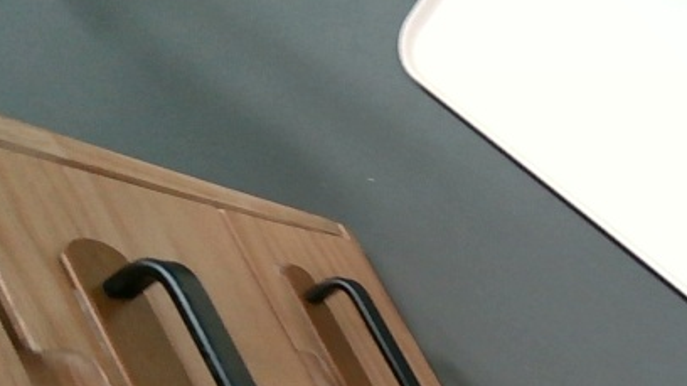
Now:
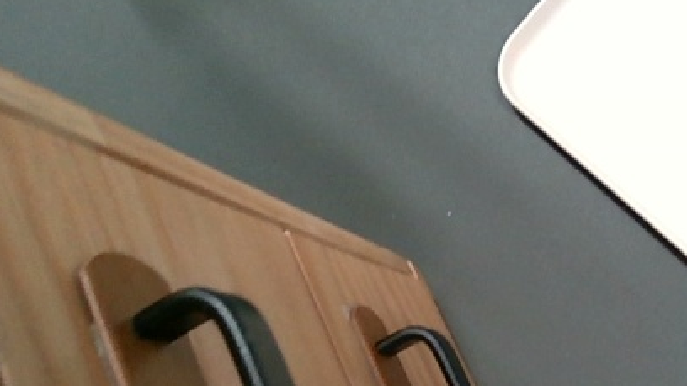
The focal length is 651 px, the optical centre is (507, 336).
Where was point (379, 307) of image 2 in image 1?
[308, 264]
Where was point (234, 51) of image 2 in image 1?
[166, 44]
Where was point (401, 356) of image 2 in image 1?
[328, 302]
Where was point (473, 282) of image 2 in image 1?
[397, 237]
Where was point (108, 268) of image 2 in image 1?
[80, 250]
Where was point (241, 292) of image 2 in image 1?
[183, 260]
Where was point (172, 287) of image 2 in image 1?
[129, 259]
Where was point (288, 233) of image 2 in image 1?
[223, 211]
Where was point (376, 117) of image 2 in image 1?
[299, 97]
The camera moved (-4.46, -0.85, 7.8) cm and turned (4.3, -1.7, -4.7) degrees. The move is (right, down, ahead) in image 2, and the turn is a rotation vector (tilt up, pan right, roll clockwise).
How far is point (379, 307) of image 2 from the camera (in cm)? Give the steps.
Match in image 1: (308, 264)
Lens distortion: small
Corrected for the turn = (308, 264) rotated by (-4.3, 1.7, 4.7) degrees = (335, 298)
Disparity in x = 335 - 379 = -44 px
Pixels from centre = 335 - 507 = -172 px
Depth = (focal length · move right - pixels from centre · move ahead) / disparity = (651 · (-4.46) - (-172) · 7.8) / (-44) = (-2903.46 - (-1341.6)) / (-44) = -1561.86 / (-44) = 35.5 cm
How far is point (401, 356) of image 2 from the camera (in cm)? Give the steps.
Match in image 1: (328, 302)
Lens distortion: small
Corrected for the turn = (328, 302) rotated by (-4.3, 1.7, 4.7) degrees = (350, 337)
Disparity in x = 350 - 401 = -51 px
Pixels from centre = 350 - 507 = -157 px
Depth = (focal length · move right - pixels from centre · move ahead) / disparity = (651 · (-4.46) - (-157) · 7.8) / (-51) = (-2903.46 - (-1224.6)) / (-51) = -1678.86 / (-51) = 32.9 cm
